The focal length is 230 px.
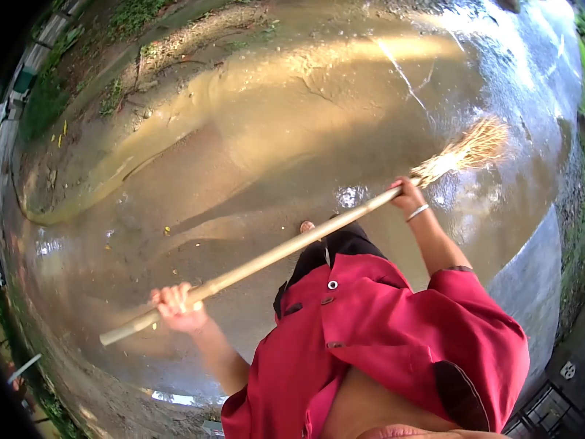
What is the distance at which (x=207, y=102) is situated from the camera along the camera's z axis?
1.288 m

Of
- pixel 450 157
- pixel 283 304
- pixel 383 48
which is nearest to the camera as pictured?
pixel 283 304

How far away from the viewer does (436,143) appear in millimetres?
1240

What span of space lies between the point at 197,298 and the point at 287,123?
1.134m

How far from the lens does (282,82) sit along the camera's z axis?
123.9 centimetres

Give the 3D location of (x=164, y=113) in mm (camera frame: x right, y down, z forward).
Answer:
(-941, -753, 1301)

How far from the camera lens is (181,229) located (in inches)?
54.35

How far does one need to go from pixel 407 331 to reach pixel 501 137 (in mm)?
1305

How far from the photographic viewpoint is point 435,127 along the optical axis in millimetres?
1223

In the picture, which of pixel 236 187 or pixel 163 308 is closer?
pixel 163 308

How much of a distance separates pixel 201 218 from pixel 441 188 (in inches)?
62.46

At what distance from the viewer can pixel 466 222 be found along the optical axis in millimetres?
1251

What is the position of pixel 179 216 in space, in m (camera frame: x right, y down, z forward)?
(-0.746, -0.022, 1.361)

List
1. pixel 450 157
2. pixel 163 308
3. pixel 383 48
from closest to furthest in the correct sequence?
pixel 163 308
pixel 450 157
pixel 383 48

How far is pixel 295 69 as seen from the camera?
122.3 cm

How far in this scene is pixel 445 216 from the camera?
1.287m

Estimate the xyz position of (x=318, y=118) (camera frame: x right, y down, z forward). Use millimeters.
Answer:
(146, -603, 1244)

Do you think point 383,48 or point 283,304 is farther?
point 383,48

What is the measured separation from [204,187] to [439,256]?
129.6 centimetres

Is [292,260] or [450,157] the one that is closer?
[450,157]

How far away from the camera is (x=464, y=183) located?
123.6 centimetres

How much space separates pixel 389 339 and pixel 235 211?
123.6cm

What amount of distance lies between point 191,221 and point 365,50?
5.414 ft
